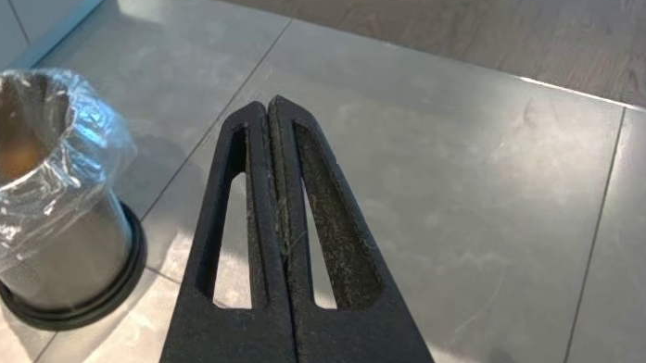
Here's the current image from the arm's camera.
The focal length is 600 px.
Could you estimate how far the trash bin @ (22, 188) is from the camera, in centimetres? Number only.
56.7
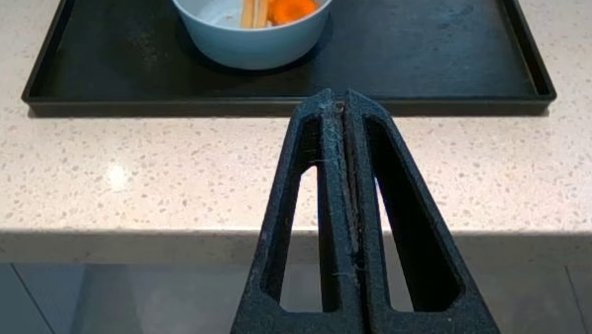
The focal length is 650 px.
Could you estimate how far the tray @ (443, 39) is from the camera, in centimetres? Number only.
49.2
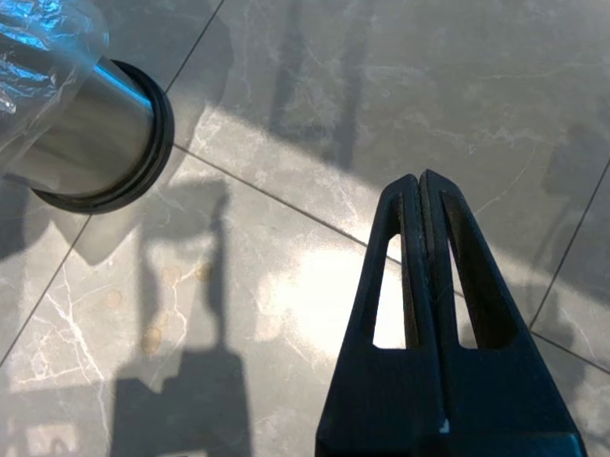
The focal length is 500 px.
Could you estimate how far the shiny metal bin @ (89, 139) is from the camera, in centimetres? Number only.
61.3
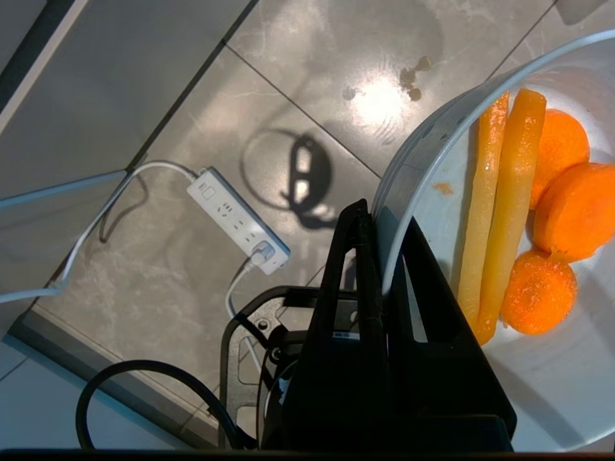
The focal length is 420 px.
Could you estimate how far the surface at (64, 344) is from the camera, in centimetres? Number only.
84.9
